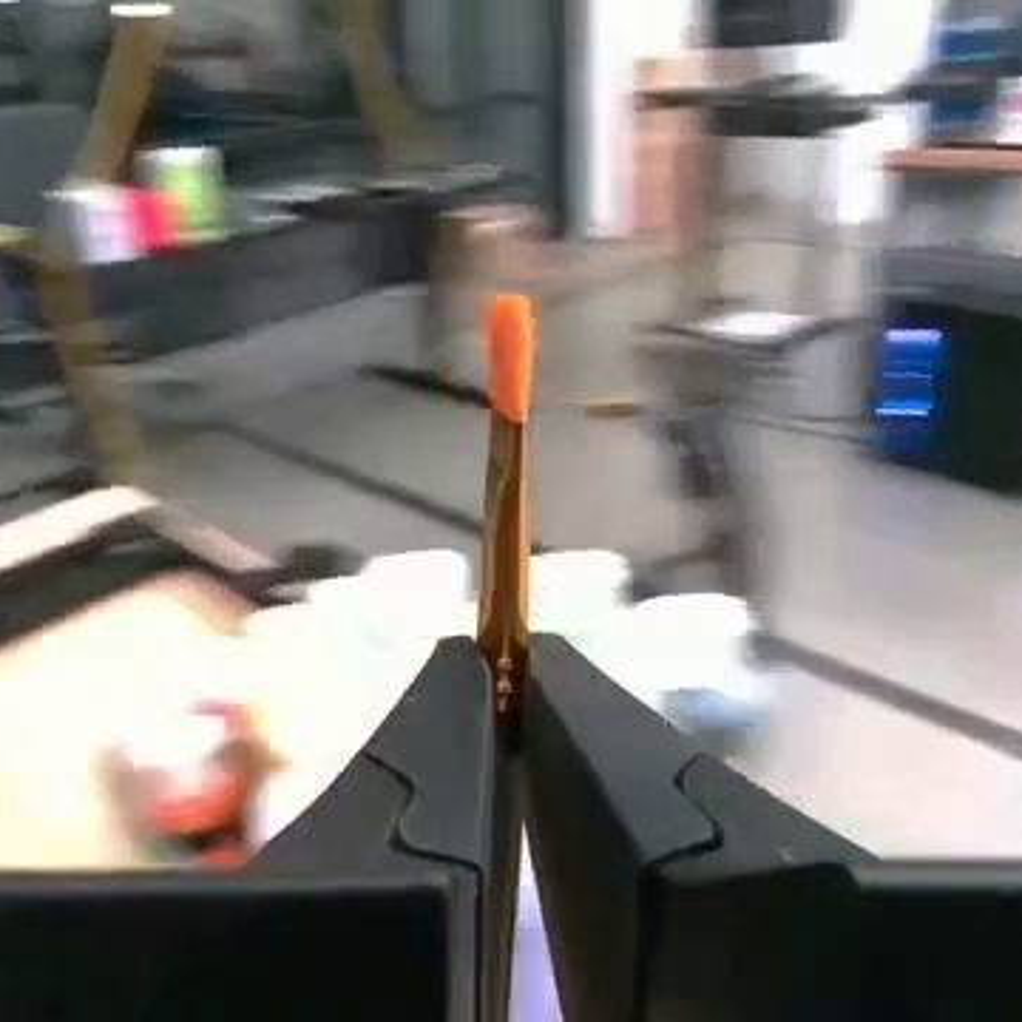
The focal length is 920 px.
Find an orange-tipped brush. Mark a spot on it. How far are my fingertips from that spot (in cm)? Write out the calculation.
Where the fingertips would meet: at (515, 667), depth ≈ 10.9 cm
Orange-tipped brush: at (503, 634), depth ≈ 9.9 cm
Forward = object depth - fingertip depth = 9.9 - 10.9 = -1.0 cm
Right of the fingertips ≈ -0.2 cm
Down from the fingertips ≈ -0.5 cm
Distance = √(forward² + right² + down²) = √((-1.0)² + (-0.2)² + (-0.5)²) = 1.1 cm
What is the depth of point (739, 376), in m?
3.21
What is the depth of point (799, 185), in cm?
331.4
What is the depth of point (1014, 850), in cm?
143.3
